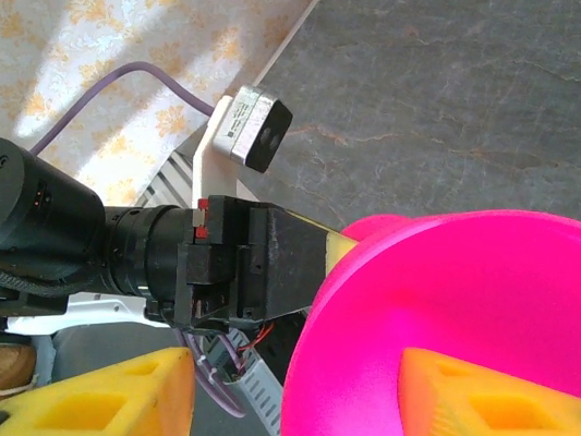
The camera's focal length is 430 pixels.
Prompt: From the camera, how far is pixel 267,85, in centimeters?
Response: Pixel 267,85 sits about 60.5 cm away.

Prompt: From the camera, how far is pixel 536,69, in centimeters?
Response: Pixel 536,69 sits about 39.3 cm away.

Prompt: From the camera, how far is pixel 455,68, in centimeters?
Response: Pixel 455,68 sits about 44.2 cm away.

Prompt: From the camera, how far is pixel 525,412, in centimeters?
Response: Pixel 525,412 sits about 7.0 cm away.

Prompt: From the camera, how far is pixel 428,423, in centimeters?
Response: Pixel 428,423 sits about 7.5 cm away.

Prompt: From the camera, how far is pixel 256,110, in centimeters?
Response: Pixel 256,110 sits about 23.1 cm away.

